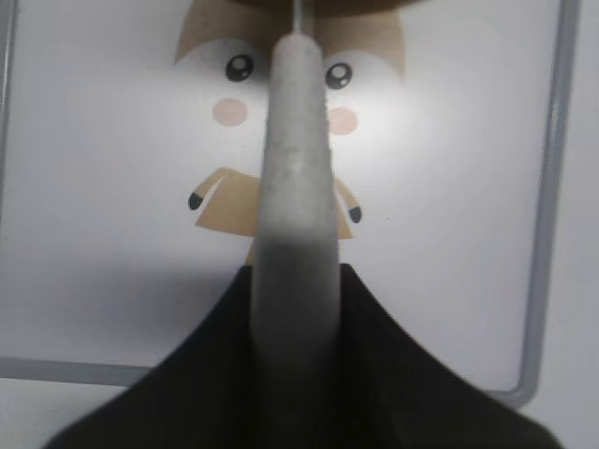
Which is the closer of the two, point (443,197) or point (422,362)?
point (422,362)
What distance separates point (141,238) from the camera?
18.2 cm
Let me know the depth of point (414,211).
18.0 cm
